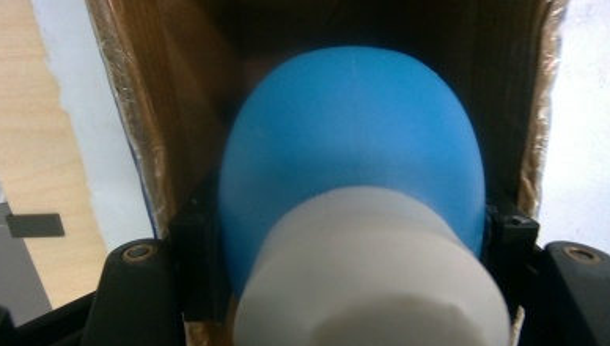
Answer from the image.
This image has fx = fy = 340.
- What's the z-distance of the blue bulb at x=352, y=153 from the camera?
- 2.8 inches.
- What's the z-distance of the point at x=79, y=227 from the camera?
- 11.6 inches.
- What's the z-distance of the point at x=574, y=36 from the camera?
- 9.0 inches.
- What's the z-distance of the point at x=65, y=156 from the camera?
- 10.8 inches.
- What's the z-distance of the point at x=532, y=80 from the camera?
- 3.0 inches.
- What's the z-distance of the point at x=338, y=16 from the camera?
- 8.8 inches.
